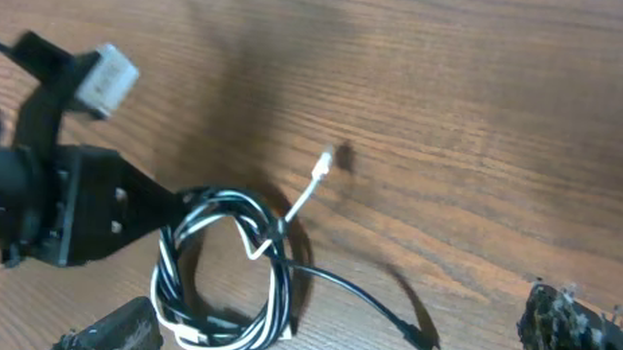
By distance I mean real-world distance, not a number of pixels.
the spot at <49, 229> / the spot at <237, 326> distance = 14.2 cm
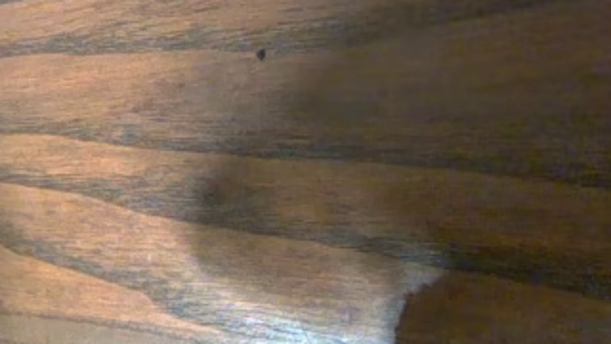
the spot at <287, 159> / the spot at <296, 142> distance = 0.3 cm
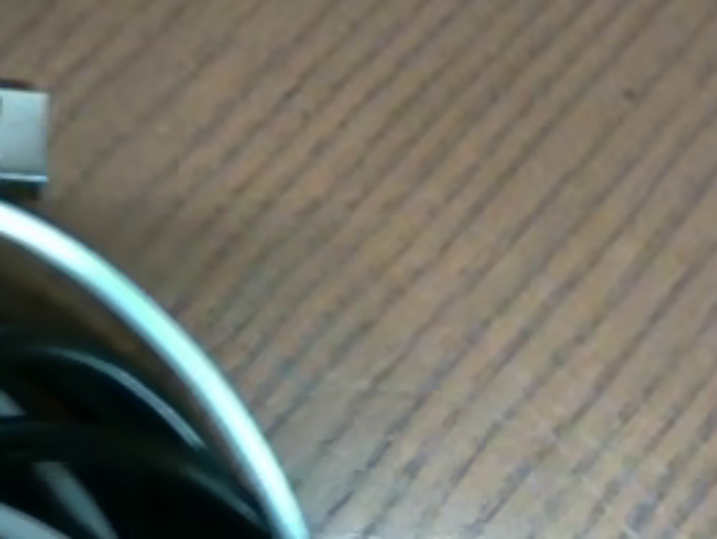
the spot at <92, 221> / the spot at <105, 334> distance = 1.3 cm
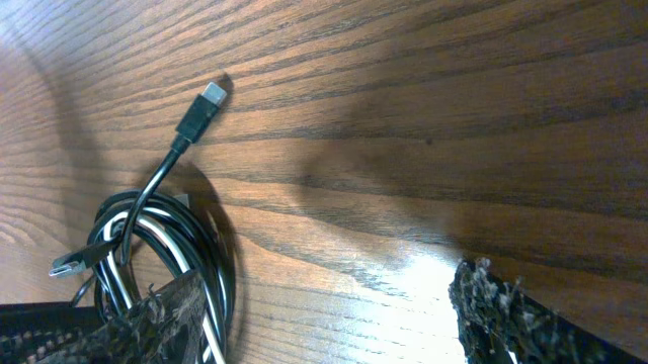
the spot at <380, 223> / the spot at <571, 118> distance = 5.8 cm
